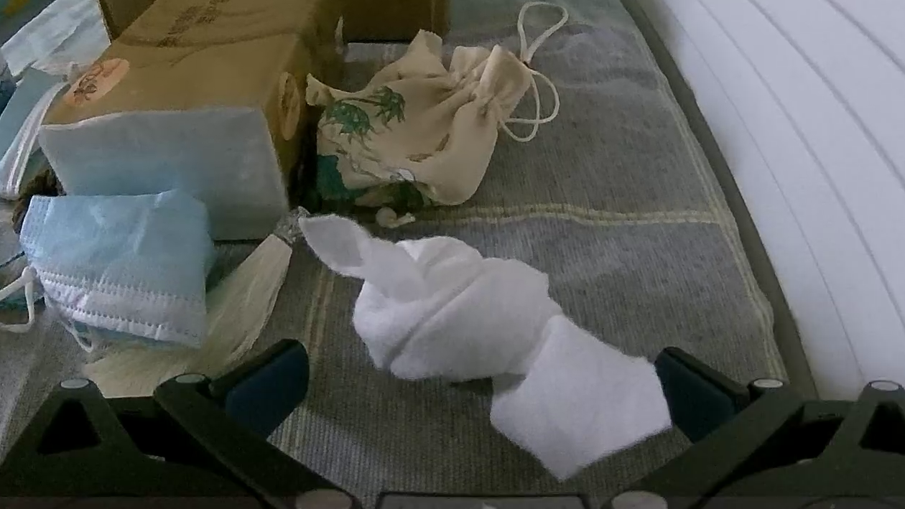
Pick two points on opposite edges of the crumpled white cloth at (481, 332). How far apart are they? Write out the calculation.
Physical size ≈ 3.5 cm
Edges: (451, 382), (524, 263)
Apparent size = √((524 - 451)² + (382 - 263)²) = 140 px
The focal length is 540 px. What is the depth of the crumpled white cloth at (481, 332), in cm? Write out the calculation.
Depth = focal length × physical size / apparent size = 540 × 3.5 / 140 = 13.5 cm
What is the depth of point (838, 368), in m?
0.147
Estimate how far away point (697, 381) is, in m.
0.106
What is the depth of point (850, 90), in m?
0.145
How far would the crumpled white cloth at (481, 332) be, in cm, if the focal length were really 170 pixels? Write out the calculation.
Depth = focal length × physical size / apparent size = 170 × 3.5 / 140 = 4.2 cm
